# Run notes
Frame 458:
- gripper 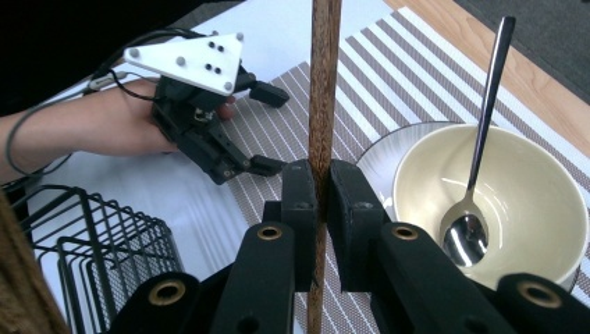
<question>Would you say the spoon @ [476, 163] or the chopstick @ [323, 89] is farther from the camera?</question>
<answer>The spoon.</answer>
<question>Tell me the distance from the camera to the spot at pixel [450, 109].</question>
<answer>About 31.6 centimetres.</answer>
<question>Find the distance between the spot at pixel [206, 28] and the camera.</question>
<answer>About 42.4 centimetres.</answer>
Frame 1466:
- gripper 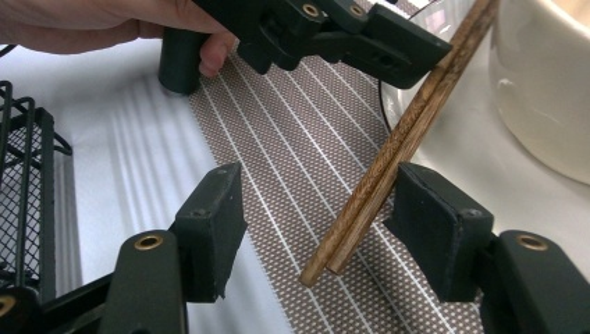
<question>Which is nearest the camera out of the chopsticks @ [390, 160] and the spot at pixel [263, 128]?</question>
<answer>The chopsticks @ [390, 160].</answer>
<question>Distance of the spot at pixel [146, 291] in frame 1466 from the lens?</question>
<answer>About 5.6 centimetres.</answer>
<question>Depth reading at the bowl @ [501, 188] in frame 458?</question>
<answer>About 24.7 centimetres.</answer>
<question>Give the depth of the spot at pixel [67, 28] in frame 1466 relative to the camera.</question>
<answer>About 14.4 centimetres.</answer>
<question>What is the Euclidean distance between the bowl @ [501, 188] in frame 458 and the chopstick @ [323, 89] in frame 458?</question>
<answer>About 23.1 centimetres.</answer>
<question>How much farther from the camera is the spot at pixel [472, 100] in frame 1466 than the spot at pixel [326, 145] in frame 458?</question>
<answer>6.1 centimetres.</answer>
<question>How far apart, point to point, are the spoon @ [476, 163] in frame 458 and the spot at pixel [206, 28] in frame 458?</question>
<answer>About 37.9 centimetres.</answer>
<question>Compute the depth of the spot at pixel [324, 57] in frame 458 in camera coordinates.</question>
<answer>About 8.3 centimetres.</answer>
